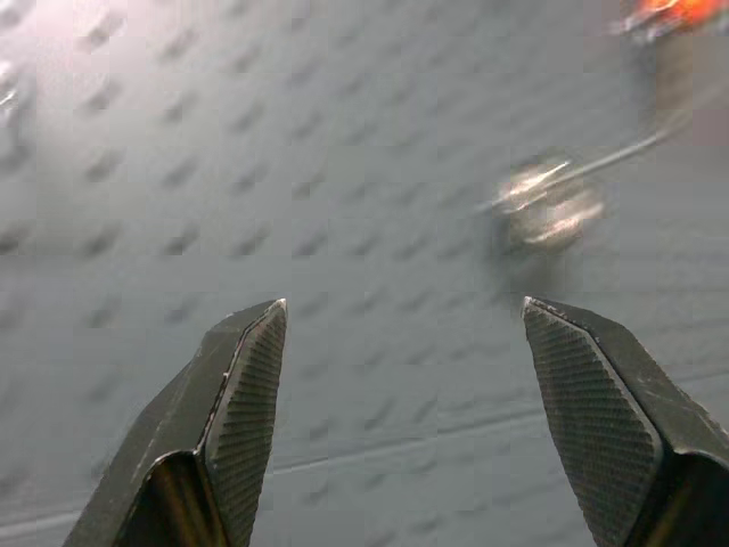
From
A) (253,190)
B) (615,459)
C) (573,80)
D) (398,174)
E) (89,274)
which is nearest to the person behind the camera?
(615,459)

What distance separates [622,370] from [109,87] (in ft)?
0.595

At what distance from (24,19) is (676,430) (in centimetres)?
21.2

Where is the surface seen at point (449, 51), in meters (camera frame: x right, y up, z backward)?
(0.045, 0.117, -0.233)

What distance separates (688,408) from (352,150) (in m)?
0.166

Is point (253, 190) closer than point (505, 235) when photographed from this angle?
Yes

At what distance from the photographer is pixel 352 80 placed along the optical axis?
0.206 metres

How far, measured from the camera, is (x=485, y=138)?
23.6cm

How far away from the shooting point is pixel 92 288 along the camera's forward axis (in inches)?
5.92

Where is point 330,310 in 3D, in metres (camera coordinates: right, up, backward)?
(-0.014, -0.015, -0.189)

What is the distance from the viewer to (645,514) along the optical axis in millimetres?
62

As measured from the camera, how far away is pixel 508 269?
23.3cm

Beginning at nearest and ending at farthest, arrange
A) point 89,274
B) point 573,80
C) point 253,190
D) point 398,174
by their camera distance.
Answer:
point 89,274 < point 253,190 < point 398,174 < point 573,80

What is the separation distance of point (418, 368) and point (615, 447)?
13.9cm

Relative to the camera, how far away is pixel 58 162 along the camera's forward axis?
151 mm

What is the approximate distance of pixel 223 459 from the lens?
6.5 cm

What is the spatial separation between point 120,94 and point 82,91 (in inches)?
0.47

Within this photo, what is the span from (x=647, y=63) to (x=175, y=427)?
0.371m

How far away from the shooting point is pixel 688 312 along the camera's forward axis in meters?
0.314

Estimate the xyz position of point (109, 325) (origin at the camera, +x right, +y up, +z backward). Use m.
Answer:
(-0.086, -0.017, -0.151)

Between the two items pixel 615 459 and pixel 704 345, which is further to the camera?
pixel 704 345

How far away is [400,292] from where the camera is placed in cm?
20.5

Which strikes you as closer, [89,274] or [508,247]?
[89,274]
